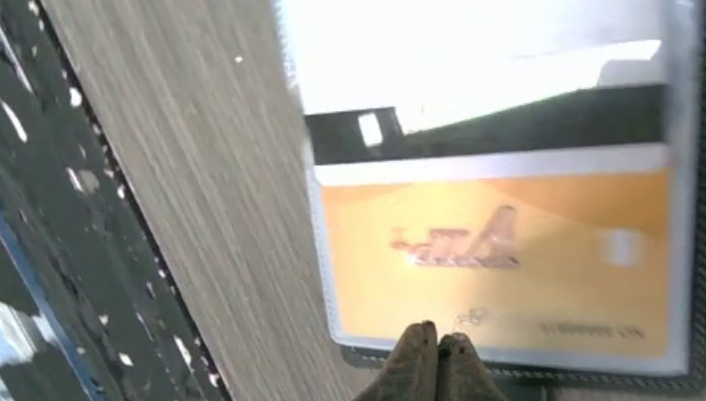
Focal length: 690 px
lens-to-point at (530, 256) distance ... 160 mm
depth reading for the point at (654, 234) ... 145 mm
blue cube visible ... false
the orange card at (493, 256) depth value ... 164 mm
